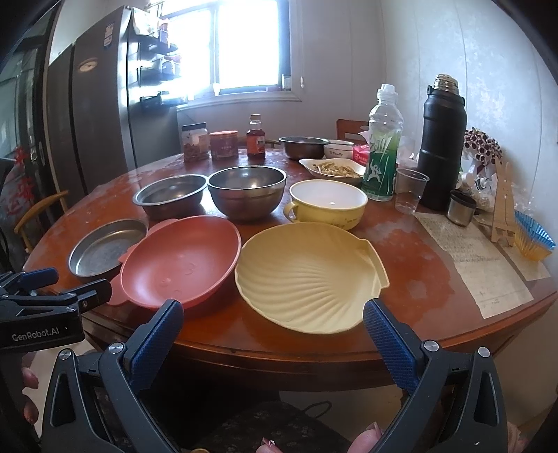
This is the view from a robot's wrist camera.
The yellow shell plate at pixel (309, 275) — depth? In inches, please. 8 in
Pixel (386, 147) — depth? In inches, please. 13 in
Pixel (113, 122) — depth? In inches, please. 30 in
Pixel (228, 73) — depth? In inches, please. 48 in
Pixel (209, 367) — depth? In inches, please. 6 in
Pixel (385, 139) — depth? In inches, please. 13 in
